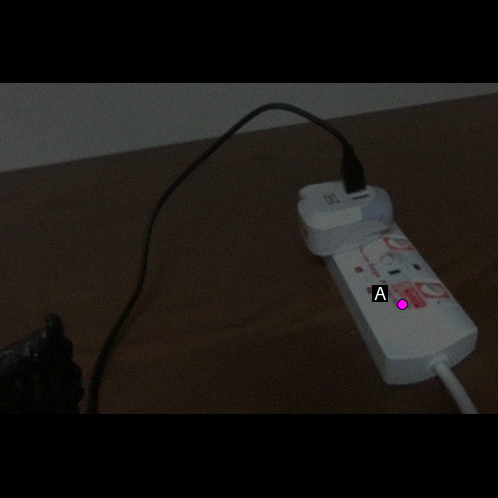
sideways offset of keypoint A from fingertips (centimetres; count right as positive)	6.3
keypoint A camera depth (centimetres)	30.1
